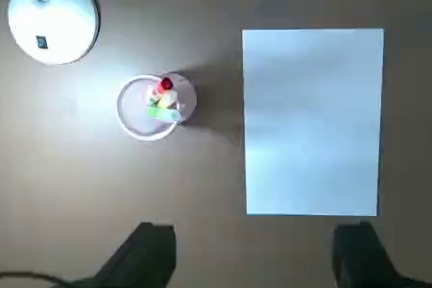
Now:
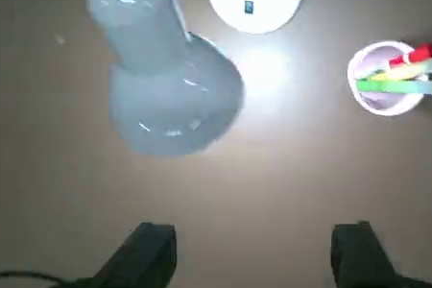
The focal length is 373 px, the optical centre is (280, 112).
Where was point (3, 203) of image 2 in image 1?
out of view
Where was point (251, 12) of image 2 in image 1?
[44, 46]
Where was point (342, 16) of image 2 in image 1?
[134, 48]
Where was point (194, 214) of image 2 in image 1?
[18, 234]
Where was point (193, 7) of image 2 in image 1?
out of view
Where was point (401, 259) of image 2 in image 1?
[212, 267]
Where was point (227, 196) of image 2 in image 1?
[47, 215]
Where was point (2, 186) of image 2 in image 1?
out of view
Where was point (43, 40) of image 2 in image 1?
out of view
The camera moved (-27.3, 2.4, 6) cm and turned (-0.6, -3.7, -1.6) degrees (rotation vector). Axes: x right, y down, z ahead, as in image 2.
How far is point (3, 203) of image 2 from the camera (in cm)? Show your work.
Match in image 1: out of view, so can't triangulate
Depth ≈ 63.3 cm
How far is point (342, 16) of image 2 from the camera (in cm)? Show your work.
Match in image 1: (134, 48)
Lens distortion: small
Without the rotation = (134, 48) rotated by (0.6, 3.7, 1.6) degrees = (163, 42)
Parallax in x = 163 - 342 = -179 px
Pixels from centre = 163 - 280 = -117 px
Depth = (focal length * move right - pixels from centre * move ahead) / parallax = (373 * (-27.3) - (-117) * 6) / (-179) = (-10182.9 - (-702)) / (-179) = -9480.9 / (-179) = 53.0 cm
